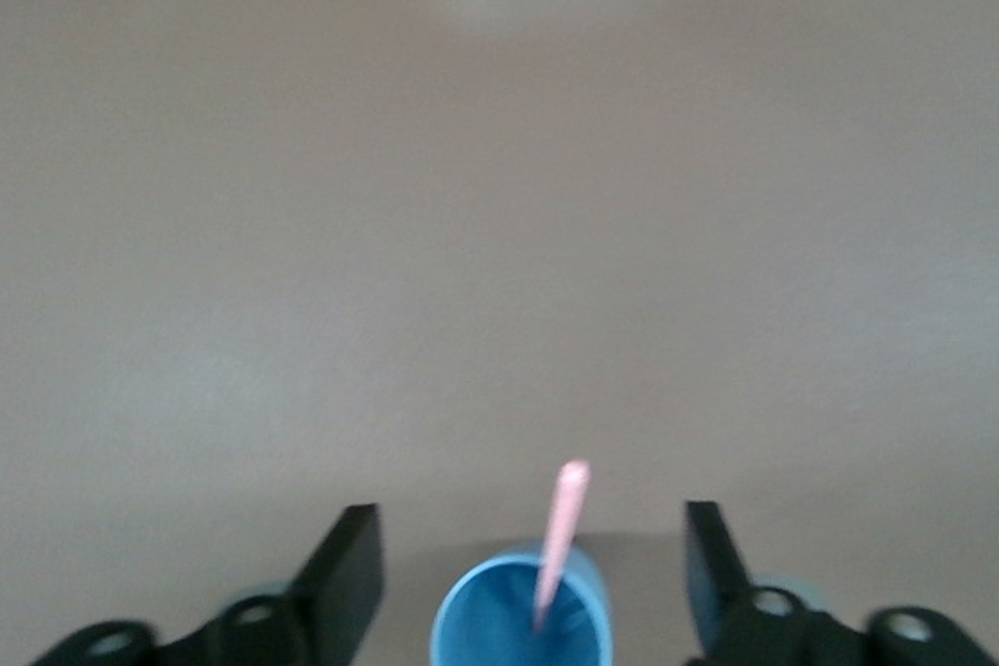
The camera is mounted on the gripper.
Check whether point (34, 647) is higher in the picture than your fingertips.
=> no
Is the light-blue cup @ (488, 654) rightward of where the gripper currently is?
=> no
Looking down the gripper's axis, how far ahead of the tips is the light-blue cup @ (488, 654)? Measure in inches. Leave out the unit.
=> 6.2
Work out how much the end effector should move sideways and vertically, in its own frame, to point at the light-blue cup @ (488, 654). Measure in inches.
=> left: 1.2 and down: 5.7
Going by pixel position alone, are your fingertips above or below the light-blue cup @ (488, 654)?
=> above
